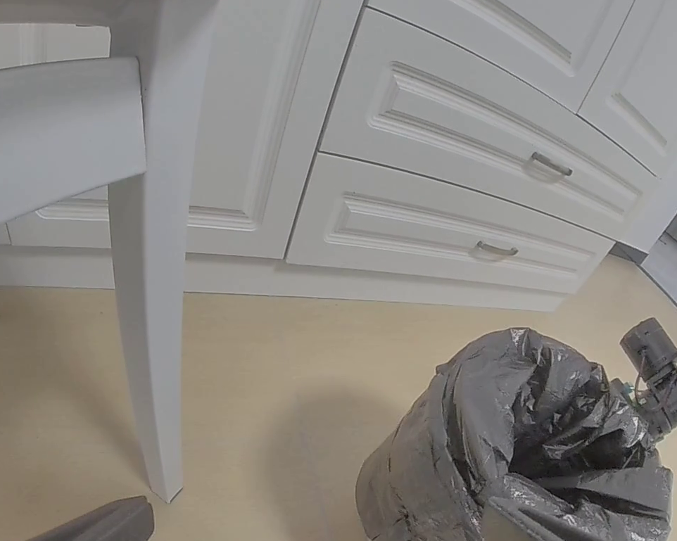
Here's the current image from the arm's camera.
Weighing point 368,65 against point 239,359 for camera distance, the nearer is point 368,65.
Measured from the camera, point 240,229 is 50.7 cm away.
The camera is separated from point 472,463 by 19.9 cm.
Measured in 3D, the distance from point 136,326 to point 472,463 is 20.8 cm.
